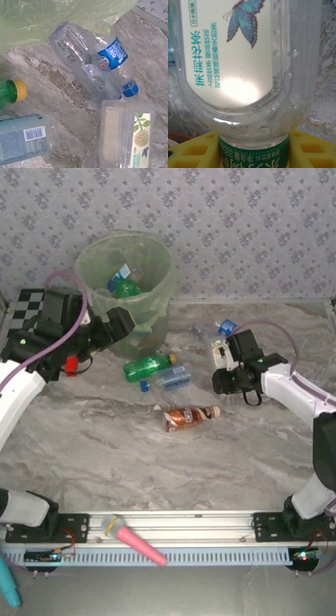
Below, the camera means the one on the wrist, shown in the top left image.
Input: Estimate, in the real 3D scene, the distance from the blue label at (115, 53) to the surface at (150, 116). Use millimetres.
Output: 171 millimetres
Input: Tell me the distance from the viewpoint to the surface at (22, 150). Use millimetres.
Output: 364 millimetres
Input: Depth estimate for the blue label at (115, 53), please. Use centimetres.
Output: 52.8 centimetres
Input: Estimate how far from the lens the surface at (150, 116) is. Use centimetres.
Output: 38.8 centimetres
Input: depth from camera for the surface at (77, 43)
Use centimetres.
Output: 50.2 centimetres
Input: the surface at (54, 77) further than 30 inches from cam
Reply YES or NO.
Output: NO
